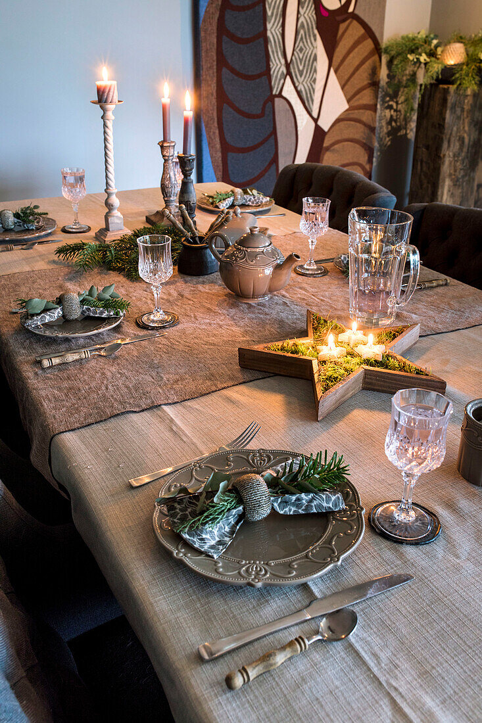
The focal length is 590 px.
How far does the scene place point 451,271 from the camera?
5.95ft

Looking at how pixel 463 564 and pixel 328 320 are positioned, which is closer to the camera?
pixel 463 564

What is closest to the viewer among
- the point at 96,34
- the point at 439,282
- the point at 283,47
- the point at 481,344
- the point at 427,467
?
the point at 427,467

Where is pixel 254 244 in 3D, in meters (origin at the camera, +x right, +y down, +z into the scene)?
(0.03, -0.26, 1.31)

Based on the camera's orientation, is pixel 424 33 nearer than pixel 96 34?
No

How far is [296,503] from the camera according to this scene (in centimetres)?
70

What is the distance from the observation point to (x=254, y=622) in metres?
0.59

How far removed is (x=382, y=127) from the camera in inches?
163

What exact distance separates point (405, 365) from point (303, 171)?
1.70 metres

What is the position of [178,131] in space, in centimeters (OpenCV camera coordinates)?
(-36, -133, 339)

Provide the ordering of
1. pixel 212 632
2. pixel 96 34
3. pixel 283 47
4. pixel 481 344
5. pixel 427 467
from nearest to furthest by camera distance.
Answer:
pixel 212 632
pixel 427 467
pixel 481 344
pixel 96 34
pixel 283 47

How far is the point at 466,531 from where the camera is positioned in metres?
0.71

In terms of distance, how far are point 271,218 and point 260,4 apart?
199 cm

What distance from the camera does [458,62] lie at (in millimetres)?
3521

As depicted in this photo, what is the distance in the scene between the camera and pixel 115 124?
128 inches

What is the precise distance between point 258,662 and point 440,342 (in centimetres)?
83

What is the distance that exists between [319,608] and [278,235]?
1.44 m

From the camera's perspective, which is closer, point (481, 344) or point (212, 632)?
point (212, 632)

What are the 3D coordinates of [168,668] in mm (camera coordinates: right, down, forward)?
(-69, 294, 562)

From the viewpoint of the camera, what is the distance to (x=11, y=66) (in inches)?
112

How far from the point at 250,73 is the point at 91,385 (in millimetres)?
3026

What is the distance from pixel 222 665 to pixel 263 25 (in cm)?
365

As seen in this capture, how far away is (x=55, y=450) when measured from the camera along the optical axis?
0.89 metres
